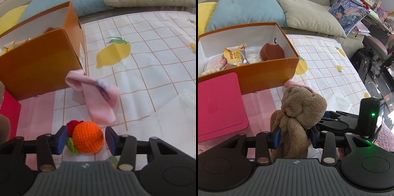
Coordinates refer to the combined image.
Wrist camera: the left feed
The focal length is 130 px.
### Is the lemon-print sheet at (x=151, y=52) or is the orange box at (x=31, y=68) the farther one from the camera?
the lemon-print sheet

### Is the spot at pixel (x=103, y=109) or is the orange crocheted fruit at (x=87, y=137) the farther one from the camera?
the spot at pixel (x=103, y=109)

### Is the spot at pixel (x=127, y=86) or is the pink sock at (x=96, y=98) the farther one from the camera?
the spot at pixel (x=127, y=86)

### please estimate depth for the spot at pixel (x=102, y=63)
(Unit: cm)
26.7 cm

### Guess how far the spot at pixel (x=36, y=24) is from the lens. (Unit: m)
0.318 m

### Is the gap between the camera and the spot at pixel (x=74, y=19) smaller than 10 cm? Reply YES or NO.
NO

